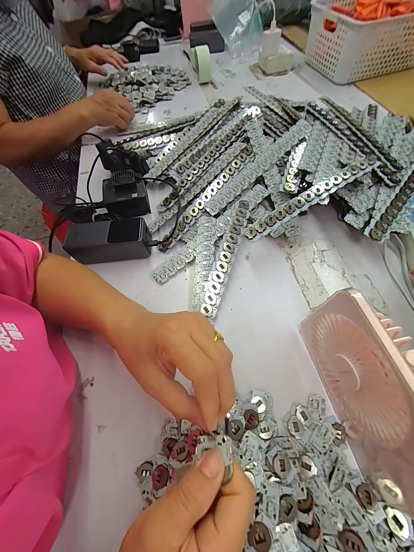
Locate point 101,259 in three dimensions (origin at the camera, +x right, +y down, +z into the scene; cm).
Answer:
(-18.4, -2.8, 36.8)

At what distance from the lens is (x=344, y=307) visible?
0.198 m

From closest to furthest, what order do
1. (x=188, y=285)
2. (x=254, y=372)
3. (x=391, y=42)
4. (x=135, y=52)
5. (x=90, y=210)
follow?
(x=254, y=372)
(x=188, y=285)
(x=90, y=210)
(x=391, y=42)
(x=135, y=52)

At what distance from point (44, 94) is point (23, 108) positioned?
65 mm

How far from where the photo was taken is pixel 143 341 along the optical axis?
18.0 centimetres

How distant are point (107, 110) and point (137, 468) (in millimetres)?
716

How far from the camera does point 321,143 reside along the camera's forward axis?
39.0 centimetres

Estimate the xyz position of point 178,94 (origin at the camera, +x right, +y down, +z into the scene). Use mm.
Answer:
(-92, -582, 679)

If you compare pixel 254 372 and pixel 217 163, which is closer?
pixel 254 372

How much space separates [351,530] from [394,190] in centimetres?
43.5

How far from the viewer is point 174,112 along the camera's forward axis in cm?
62.0

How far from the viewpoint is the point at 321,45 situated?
2.071ft

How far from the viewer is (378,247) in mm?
349

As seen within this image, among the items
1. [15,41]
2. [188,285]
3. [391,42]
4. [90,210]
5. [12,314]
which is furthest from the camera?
[391,42]

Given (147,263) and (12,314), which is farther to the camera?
(147,263)

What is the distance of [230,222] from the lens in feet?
1.197

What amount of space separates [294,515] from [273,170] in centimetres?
46.1

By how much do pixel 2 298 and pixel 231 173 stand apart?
0.379m

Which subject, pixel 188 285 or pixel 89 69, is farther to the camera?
pixel 89 69

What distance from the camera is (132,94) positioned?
0.657 metres

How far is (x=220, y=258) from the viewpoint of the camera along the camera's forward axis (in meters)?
0.338

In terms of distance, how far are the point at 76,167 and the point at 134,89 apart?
12.69 inches

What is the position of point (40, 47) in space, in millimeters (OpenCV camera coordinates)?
(-441, -605, 562)
